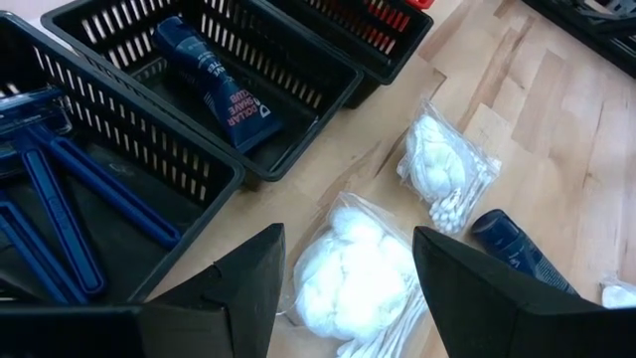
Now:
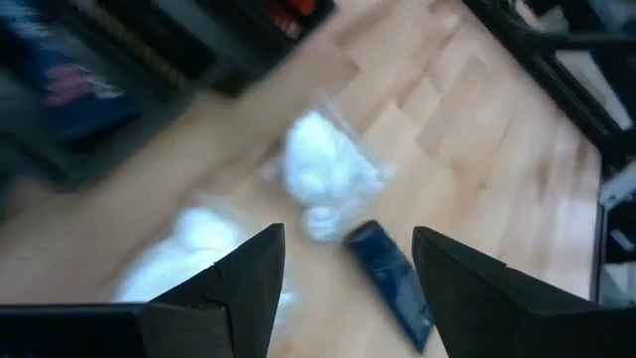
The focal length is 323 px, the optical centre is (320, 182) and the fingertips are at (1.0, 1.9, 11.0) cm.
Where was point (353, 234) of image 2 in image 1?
[477, 224]
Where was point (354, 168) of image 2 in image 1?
[468, 163]
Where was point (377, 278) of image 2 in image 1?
[512, 264]
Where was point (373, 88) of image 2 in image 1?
[462, 92]
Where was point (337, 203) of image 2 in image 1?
[461, 195]
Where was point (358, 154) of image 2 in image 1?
[469, 150]
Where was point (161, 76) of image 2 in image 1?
[297, 96]
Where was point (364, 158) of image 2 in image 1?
[474, 154]
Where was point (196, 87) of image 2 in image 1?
[340, 99]
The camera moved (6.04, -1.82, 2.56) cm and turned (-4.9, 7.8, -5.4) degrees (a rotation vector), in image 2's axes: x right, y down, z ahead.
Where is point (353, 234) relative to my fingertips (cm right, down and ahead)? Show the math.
Match in image 1: (477, 224)
Lens distortion: small
Without the rotation = (477, 224) rotated by (4.9, -7.8, 5.4) degrees = (422, 206)
Shift in x = 422 - 353 = 69 px
Pixels from centre = 422 - 320 = 102 px
Depth = (focal length * move right - pixels from centre * move ahead) / shift = (323 * 6.04 - 102 * 2.56) / 69 = (1950.92 - 261.12) / 69 = 1689.8 / 69 = 24.5 cm
Right of the camera = (x - centre x) * depth / focal length = (353 - 320) * 24.5 / 323 = 2.5 cm
Down from the camera = (y - centre y) * depth / focal length = (234 - 182) * 24.5 / 323 = 3.9 cm
From the fingertips = (right, down, depth) - fingertips = (2.5, 3.9, 24.5) - (1.0, 1.9, 11.0) = (1.5, 2.0, 13.5) cm
Is that point where the fingertips would close? no
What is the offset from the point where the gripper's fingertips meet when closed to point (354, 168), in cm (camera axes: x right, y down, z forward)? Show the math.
Match in image 1: (468, 163)
Lens distortion: small
Without the rotation = (468, 163) rotated by (4.9, -7.8, 5.4) degrees = (421, 148)
Shift in x = 421 - 354 = 67 px
Pixels from centre = 421 - 320 = 101 px
Depth = (focal length * move right - pixels from centre * move ahead) / shift = (323 * 6.04 - 101 * 2.56) / 67 = (1950.92 - 258.56) / 67 = 1692.36 / 67 = 25.3 cm
Right of the camera = (x - centre x) * depth / focal length = (354 - 320) * 25.3 / 323 = 2.7 cm
Down from the camera = (y - centre y) * depth / focal length = (168 - 182) * 25.3 / 323 = -1.1 cm
From the fingertips = (right, down, depth) - fingertips = (2.7, -1.1, 25.3) - (1.0, 1.9, 11.0) = (1.7, -3.0, 14.3) cm
Is that point where the fingertips would close? no
